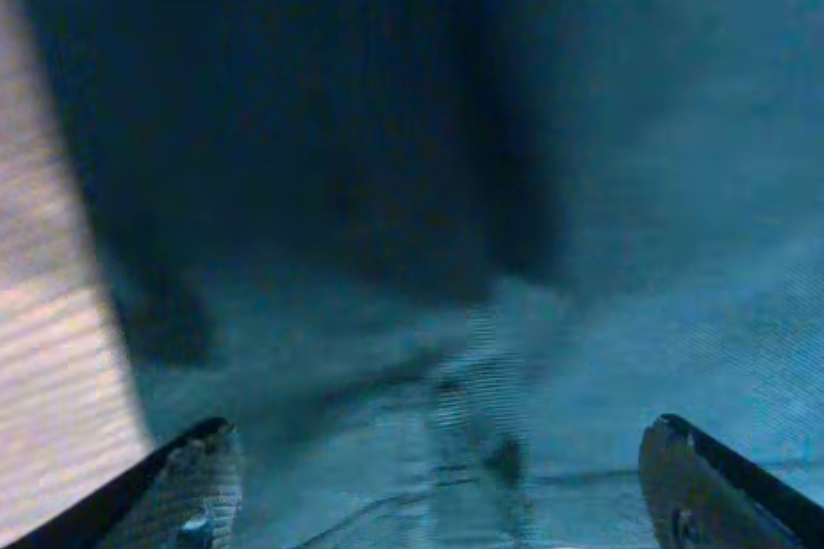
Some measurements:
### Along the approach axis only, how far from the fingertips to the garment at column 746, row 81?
42 millimetres

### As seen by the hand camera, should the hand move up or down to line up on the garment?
up

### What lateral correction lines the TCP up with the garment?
right: 59 millimetres

